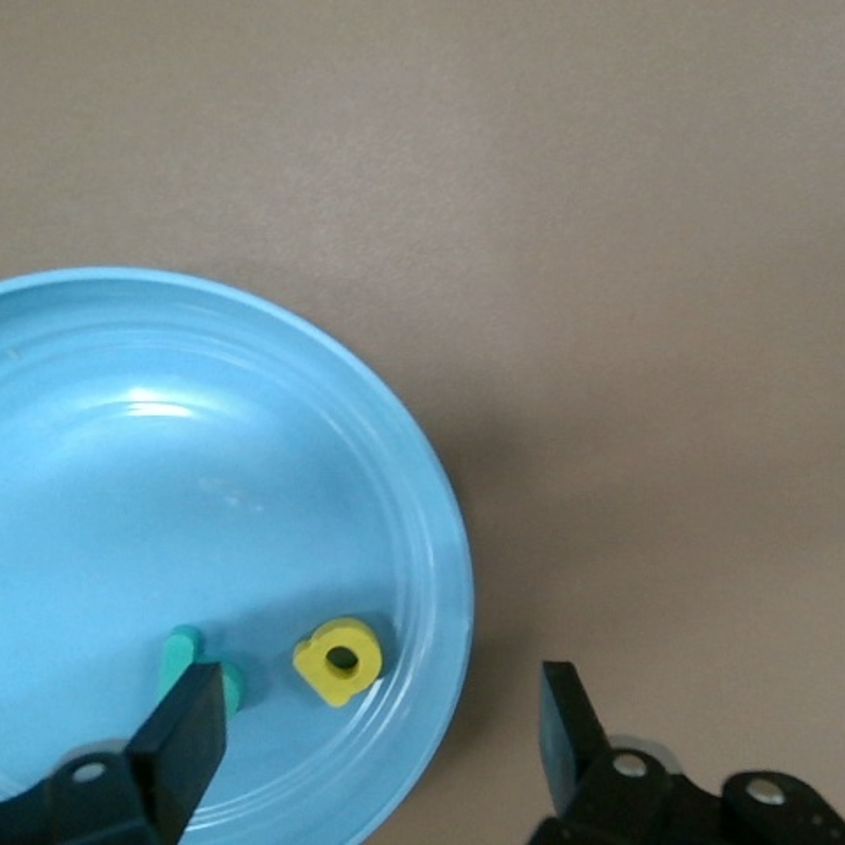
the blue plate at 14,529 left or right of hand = Left.
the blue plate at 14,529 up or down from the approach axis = Up.
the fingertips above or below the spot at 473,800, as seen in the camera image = Above.
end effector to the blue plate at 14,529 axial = 0.044 metres.
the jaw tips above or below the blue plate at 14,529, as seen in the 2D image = Below.
